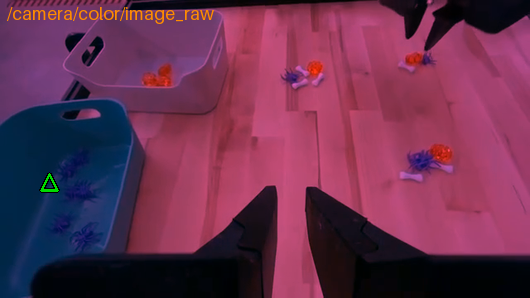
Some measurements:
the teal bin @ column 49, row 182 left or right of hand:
left
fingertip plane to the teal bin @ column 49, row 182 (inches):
8.0
